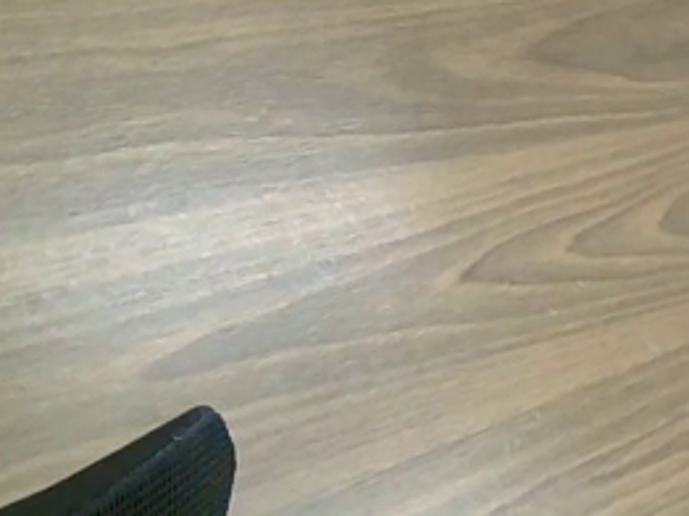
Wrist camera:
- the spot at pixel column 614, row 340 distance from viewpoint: 0.333 m
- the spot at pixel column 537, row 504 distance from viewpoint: 0.305 m
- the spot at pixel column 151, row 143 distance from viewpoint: 0.272 m
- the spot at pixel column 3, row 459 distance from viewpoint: 0.241 m
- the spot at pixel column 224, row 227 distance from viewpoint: 0.277 m
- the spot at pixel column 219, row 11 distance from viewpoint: 0.289 m
